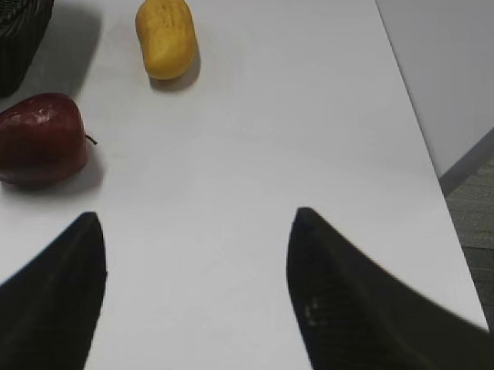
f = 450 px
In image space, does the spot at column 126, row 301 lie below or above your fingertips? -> The spot at column 126, row 301 appears below the fingertips in the picture.
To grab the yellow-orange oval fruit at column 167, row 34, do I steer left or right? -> My answer: left.
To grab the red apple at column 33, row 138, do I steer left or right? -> My answer: left.
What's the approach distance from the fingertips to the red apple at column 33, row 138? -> It's 216 millimetres.
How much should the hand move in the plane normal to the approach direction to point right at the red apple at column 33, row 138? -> It's 122 millimetres to the left and 56 millimetres down in the gripper's frame.
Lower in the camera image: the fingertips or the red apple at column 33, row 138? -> The fingertips are lower in the camera image.
